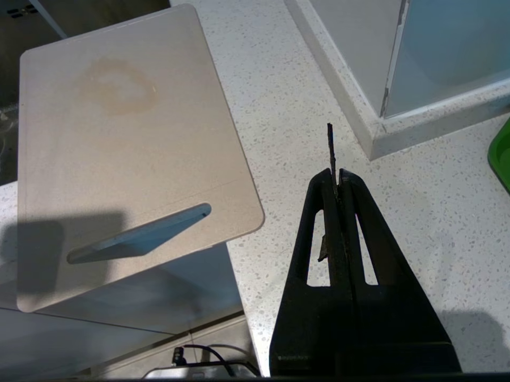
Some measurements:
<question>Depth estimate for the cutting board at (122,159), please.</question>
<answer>~39.1 cm</answer>
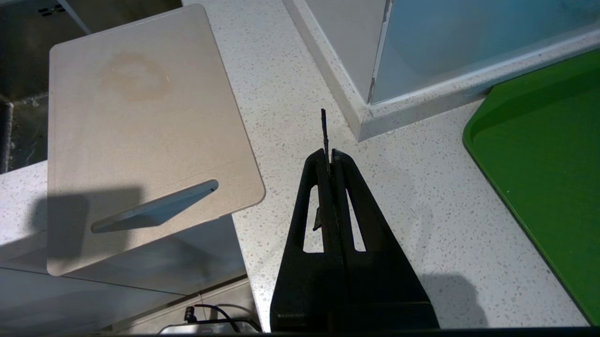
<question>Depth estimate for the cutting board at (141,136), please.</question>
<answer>~39.5 cm</answer>
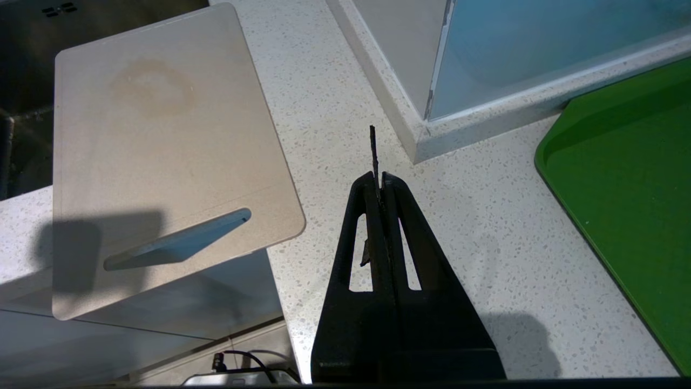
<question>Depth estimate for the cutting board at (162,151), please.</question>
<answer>~39.5 cm</answer>
